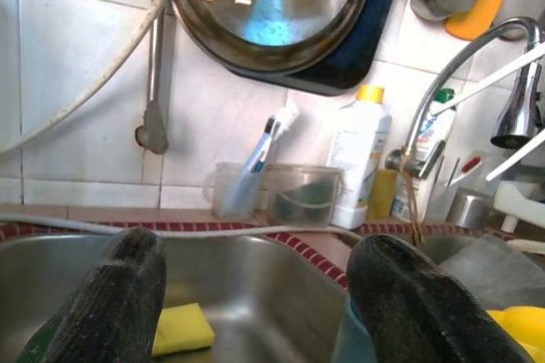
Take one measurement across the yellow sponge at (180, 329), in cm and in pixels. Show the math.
True span: about 6.5 cm
Endpoints: (176, 307), (184, 351)
Span in the image = sqrt((184 - 176)^2 + (351 - 307)^2) = 45 px
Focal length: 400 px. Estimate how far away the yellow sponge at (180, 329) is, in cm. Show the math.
Depth = focal length * true span / span in the image = 400 * 6.5 / 45 = 57.8 cm
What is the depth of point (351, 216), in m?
0.650
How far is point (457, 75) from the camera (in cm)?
75.3
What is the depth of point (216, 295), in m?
0.610
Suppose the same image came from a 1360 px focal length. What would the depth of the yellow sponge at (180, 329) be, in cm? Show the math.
Depth = focal length * true span / span in the image = 1360 * 6.5 / 45 = 196.4 cm
